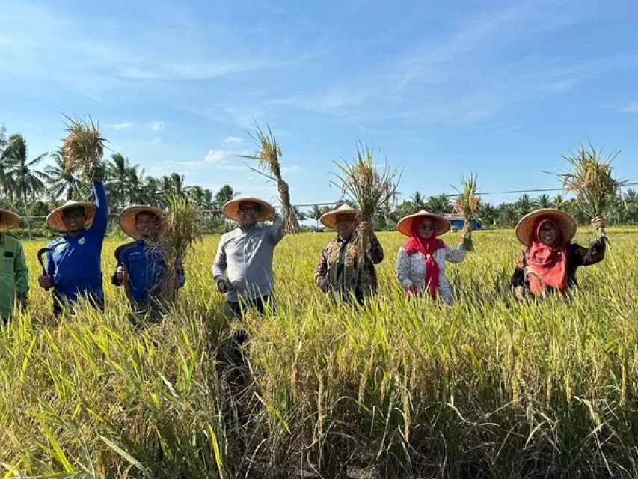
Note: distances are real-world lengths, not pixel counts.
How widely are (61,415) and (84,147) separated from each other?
196 centimetres

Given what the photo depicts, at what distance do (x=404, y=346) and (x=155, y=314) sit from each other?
6.03 feet

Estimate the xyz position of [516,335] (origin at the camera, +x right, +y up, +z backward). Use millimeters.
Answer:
(906, -444, -2157)

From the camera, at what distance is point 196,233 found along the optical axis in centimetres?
307

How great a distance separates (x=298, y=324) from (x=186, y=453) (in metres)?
0.93

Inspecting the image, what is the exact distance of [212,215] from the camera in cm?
347

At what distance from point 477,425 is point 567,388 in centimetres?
38

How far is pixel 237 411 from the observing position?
2.20 metres

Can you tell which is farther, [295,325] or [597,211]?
[597,211]

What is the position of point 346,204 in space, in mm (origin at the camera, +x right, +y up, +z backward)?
(203, 260, -3425)

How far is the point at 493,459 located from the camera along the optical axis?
1.98 meters

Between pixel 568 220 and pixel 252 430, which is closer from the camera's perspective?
pixel 252 430

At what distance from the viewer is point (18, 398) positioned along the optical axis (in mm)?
1808

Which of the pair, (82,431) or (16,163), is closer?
(82,431)

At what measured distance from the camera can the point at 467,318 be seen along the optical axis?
2506mm

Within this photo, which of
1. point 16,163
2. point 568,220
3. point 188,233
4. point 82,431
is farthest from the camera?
point 16,163

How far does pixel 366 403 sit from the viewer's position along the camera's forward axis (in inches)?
80.1

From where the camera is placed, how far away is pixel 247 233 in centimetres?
346

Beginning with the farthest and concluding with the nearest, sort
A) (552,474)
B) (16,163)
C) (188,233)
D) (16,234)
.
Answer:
(16,163), (16,234), (188,233), (552,474)

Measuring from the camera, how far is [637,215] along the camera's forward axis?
44.5 meters

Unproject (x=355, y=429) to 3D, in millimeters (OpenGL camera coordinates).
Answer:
(158, -830, -2001)

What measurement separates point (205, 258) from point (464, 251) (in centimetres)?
480

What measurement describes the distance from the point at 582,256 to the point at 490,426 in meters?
2.05
